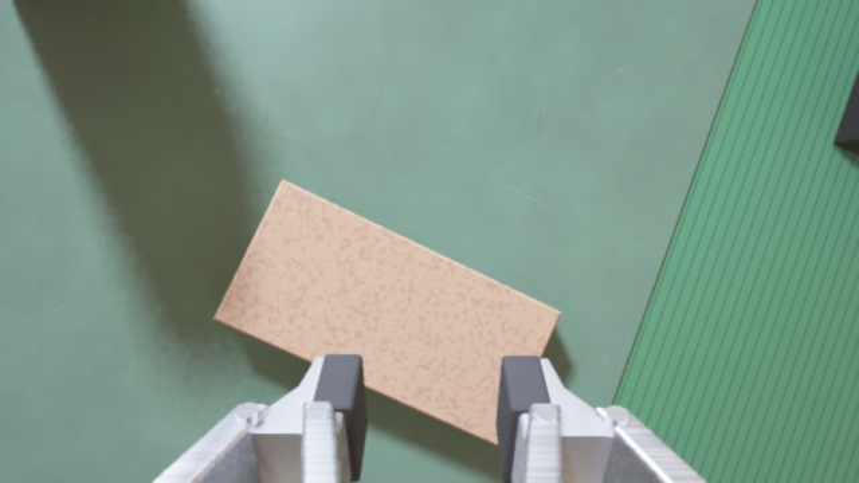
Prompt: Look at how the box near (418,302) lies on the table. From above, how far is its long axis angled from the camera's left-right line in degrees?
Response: About 25°.

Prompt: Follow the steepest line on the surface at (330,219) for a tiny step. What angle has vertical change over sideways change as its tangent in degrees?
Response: About 0°.

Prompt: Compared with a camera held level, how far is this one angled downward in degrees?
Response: About 84°.

